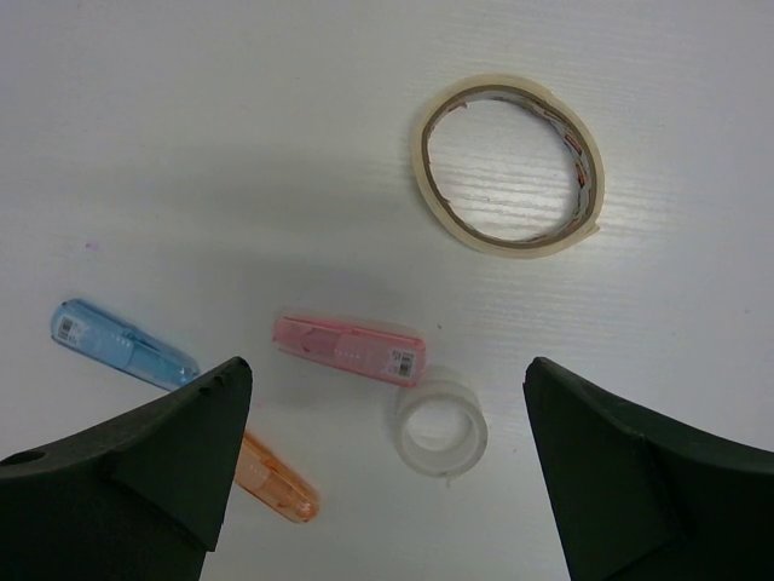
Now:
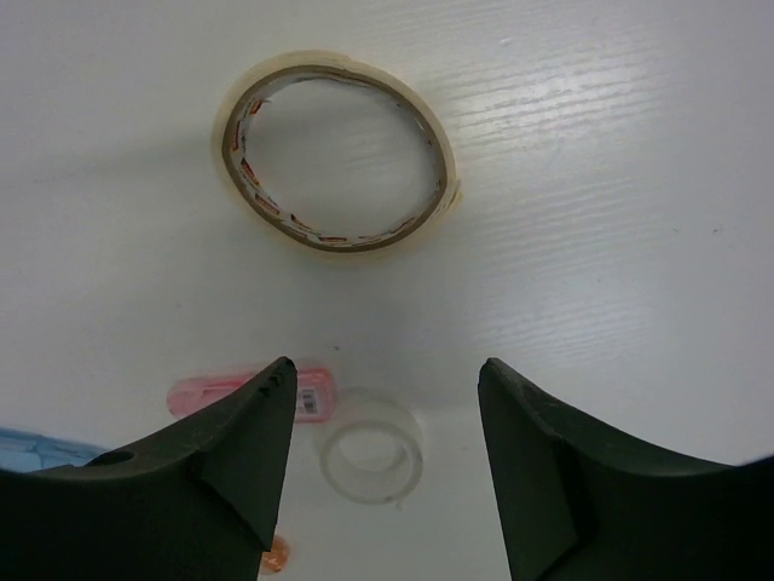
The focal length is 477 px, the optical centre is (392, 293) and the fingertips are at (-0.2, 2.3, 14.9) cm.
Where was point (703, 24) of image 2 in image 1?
out of view
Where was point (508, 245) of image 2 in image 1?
[613, 281]
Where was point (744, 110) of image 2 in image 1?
out of view
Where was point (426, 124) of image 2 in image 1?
[591, 163]
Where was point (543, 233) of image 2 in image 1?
[643, 280]
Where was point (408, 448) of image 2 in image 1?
[477, 429]
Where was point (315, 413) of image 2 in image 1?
[407, 376]
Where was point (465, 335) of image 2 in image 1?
[551, 345]
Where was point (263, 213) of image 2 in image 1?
[435, 190]
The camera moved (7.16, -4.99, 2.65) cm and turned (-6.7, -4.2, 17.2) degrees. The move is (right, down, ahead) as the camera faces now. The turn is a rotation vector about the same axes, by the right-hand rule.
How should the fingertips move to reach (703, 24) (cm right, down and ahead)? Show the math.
In image 1: out of view, so can't triangulate
Depth ≈ 18.2 cm
Right of the camera ≈ 12.0 cm
Down from the camera ≈ -10.4 cm
Offset = (right, down, depth) - fingertips = (12.0, -10.4, 18.2) - (-0.2, 2.3, 14.9) = (12.2, -12.7, 3.3) cm
Would the fingertips close on that exact spot? no
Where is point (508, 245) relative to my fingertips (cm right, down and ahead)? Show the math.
In image 1: (613, 281)
Lens distortion: small
With the camera's turn undone = (613, 281) rotated by (6.7, 4.2, -17.2) degrees = (638, 150)
Disparity in x = 638 - 508 = 130 px
Pixels from centre = 638 - 392 = 246 px
Depth = (focal length · move right - pixels from centre · move ahead) / disparity = (477 · 7.16 - 246 · 2.65) / 130 = (3415.32 - 651.9) / 130 = 2763.42 / 130 = 21.3 cm
Right of the camera = (x - centre x) · depth / focal length = (508 - 392) · 21.3 / 477 = 5.2 cm
Down from the camera = (y - centre y) · depth / focal length = (245 - 293) · 21.3 / 477 = -2.1 cm
Offset = (right, down, depth) - fingertips = (5.2, -2.1, 21.3) - (-0.2, 2.3, 14.9) = (5.4, -4.4, 6.4) cm
Would the fingertips close on that exact spot? no
